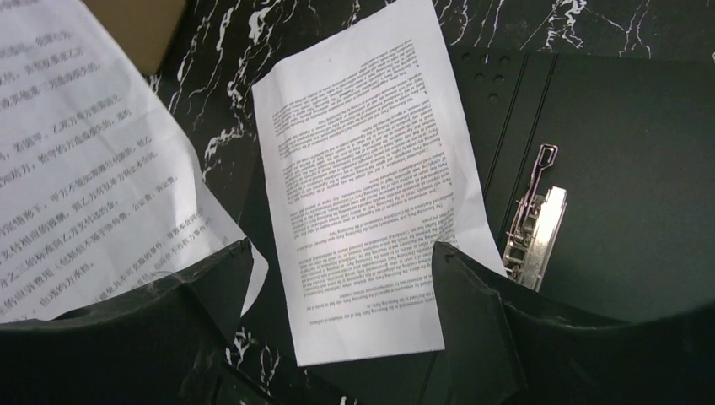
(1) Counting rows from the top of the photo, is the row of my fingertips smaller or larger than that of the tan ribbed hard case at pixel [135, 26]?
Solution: larger
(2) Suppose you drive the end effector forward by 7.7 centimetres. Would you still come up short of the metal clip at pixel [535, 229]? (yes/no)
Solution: no
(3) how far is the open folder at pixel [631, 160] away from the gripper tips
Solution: about 21.1 centimetres
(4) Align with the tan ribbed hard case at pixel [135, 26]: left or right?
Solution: left
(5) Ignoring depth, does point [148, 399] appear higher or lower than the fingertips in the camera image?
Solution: lower
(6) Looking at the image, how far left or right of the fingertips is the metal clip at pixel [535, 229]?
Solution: right 12.8 centimetres
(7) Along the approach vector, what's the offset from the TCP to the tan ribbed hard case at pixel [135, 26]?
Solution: about 35.3 centimetres
